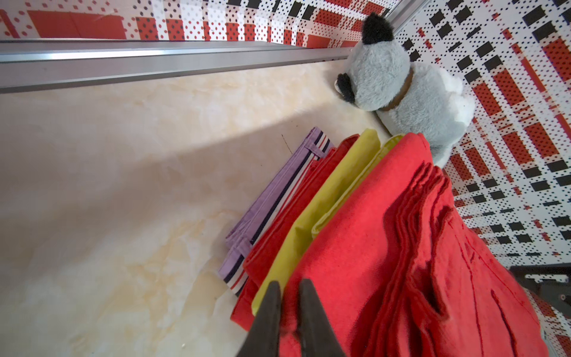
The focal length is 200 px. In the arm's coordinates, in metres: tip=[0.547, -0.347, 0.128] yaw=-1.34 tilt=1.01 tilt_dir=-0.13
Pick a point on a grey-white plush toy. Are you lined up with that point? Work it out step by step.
Grey-white plush toy: at (413, 93)
Where the gripper would land if it went straight down: (287, 289)
Offset right in the image: about 0.254 m
Offset up in the image: about 0.268 m
Image right, in the arm's axes = (cos(yaw), sin(yaw)) = (cos(-1.34), sin(-1.34)) = (0.229, -0.973)
Image up, in the arm's axes = (-sin(yaw), cos(yaw)) = (0.973, 0.229)
Move = offset right * image right + offset up * image up = 0.254 * (0.229, -0.973) + 0.268 * (0.973, 0.229) = (0.319, -0.186) m
New position = tip + move = (0.547, -0.347) + (0.319, -0.186) = (0.866, -0.533) m
Length of the move = sqrt(0.319^2 + (-0.186)^2) = 0.369 m
Lined up (within 0.02 m)? 0.369 >= 0.02, so no
